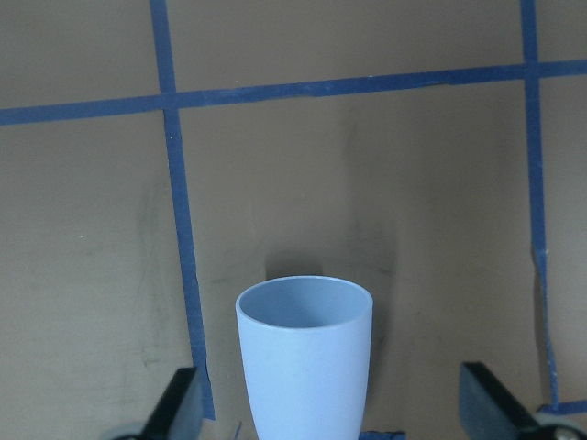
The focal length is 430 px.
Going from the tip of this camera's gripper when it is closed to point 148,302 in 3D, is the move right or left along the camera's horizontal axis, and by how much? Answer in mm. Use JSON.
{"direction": "left", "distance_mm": 109}

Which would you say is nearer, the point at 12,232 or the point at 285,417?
the point at 285,417

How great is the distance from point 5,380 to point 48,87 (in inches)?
7.72

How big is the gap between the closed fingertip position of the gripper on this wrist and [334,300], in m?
0.115

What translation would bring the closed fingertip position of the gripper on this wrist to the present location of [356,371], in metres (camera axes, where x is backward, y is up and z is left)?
(-0.073, -0.025, -0.022)

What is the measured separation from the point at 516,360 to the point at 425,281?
0.087 meters

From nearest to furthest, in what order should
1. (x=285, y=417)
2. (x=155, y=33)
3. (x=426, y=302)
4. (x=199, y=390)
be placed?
(x=199, y=390), (x=285, y=417), (x=155, y=33), (x=426, y=302)

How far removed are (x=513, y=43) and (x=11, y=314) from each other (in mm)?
370

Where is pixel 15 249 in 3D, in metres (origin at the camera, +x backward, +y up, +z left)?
(-0.275, -0.018, 0.181)

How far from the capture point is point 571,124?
27.7 cm

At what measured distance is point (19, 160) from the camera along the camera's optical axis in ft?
0.883

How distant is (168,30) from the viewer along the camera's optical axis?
0.865 feet

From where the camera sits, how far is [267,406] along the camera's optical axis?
0.784ft

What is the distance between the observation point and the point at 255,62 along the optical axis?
267 millimetres

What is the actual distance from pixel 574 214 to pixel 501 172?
5.9cm

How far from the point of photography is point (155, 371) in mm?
287

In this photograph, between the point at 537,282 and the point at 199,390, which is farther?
the point at 537,282

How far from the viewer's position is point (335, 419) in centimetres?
23.5

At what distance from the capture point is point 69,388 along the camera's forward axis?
286 mm

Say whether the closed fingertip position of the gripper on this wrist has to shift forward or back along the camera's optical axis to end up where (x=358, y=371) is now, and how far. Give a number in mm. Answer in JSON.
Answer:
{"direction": "forward", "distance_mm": 75}

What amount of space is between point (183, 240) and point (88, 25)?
145mm

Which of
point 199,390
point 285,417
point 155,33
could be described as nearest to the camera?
point 199,390

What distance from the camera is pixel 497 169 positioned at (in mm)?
279

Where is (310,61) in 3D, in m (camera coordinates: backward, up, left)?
(-0.268, 0.101, -0.010)

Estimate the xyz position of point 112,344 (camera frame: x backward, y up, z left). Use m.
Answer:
(-0.284, -0.082, 0.121)

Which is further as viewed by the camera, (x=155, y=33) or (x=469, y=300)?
(x=469, y=300)

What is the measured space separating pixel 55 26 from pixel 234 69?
0.369ft
